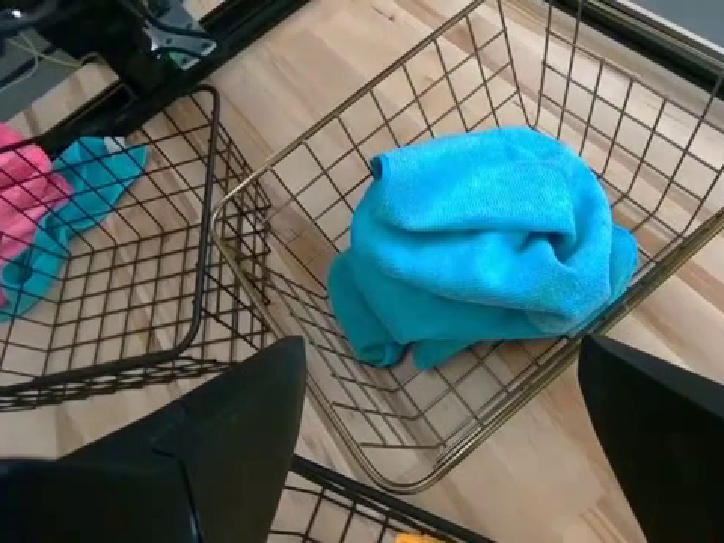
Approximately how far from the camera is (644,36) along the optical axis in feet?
1.357

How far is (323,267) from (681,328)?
28.0 centimetres

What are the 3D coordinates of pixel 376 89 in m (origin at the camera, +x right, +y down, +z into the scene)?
(0.016, -0.187, 0.503)

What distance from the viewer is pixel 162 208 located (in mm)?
530

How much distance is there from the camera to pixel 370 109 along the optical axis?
0.496m

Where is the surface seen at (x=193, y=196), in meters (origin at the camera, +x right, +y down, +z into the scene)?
(-0.173, -0.078, 0.522)

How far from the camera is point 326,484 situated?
353mm

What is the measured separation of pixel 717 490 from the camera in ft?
0.204

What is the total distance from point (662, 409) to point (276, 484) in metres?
0.067

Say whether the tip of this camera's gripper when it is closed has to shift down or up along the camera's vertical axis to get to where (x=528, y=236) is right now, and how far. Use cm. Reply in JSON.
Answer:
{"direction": "up", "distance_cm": 4.1}

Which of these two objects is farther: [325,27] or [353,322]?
[325,27]

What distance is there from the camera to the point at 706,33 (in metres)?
0.398

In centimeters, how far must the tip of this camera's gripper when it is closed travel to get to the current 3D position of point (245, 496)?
5.1

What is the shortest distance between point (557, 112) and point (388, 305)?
24.6cm

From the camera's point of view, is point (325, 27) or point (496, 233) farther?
point (325, 27)

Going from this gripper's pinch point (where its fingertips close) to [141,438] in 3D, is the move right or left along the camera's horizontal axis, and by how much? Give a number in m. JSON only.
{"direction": "left", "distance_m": 0.047}

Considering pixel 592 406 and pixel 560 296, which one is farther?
pixel 560 296

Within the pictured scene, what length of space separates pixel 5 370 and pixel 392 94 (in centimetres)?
46.9

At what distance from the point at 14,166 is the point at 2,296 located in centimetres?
13.3

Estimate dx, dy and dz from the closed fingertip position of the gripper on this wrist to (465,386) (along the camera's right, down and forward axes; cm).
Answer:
(5.6, 6.5, 24.1)

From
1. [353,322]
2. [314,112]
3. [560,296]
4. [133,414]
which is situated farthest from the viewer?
[314,112]

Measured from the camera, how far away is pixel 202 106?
0.581 metres

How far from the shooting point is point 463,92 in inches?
18.30

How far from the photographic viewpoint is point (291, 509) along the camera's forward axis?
35.8 cm

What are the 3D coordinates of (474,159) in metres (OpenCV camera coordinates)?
(0.077, -0.076, 0.327)

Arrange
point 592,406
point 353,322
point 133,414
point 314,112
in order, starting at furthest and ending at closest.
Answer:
1. point 314,112
2. point 133,414
3. point 353,322
4. point 592,406

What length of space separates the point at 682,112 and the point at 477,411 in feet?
0.973
